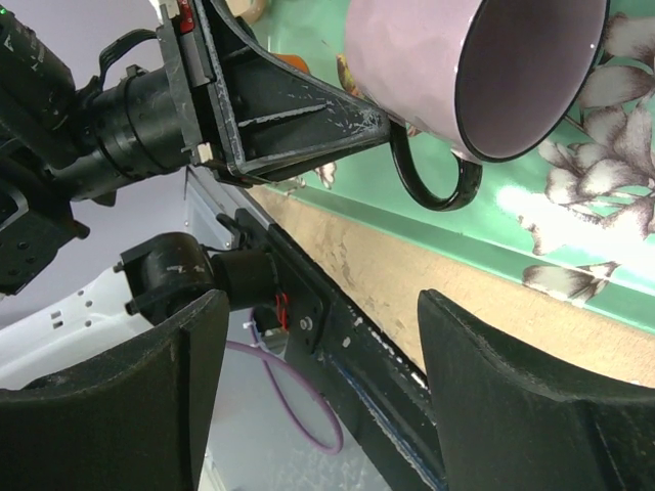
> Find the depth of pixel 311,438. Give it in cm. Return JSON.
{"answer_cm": 46.4}
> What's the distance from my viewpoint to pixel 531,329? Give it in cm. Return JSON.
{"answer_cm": 25.4}
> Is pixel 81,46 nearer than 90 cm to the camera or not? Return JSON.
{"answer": true}
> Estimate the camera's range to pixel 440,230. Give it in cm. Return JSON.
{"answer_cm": 29.2}
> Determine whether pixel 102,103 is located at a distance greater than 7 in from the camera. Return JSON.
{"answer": true}
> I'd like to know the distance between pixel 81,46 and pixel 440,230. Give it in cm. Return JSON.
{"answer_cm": 48.7}
